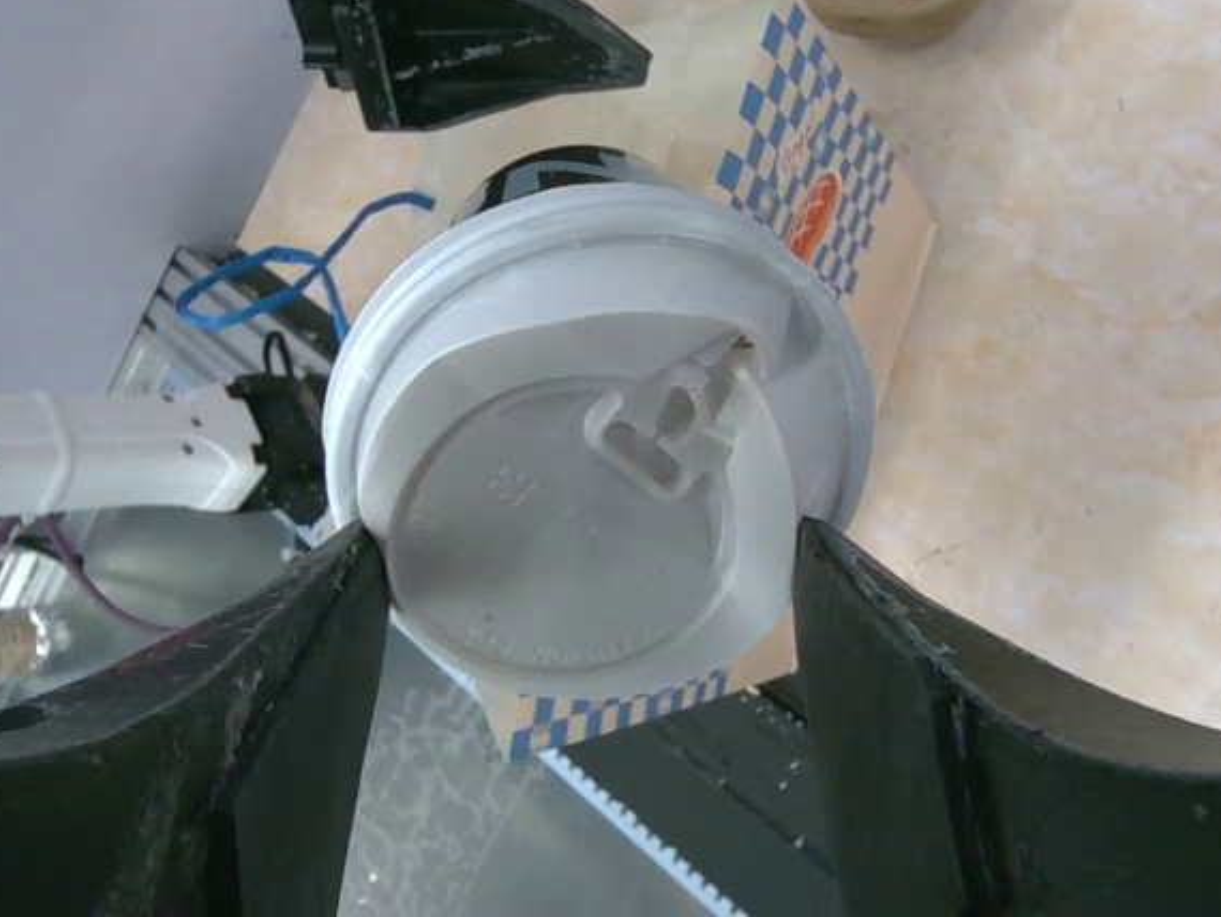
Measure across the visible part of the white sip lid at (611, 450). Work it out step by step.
Real span ≈ 8.1 cm
Opposite edges: (463, 221), (742, 653)
Apparent span = sqrt((742 - 463)^2 + (653 - 221)^2) = 514 px
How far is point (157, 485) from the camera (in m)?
0.522
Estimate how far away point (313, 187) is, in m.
0.769
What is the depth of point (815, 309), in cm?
13.8
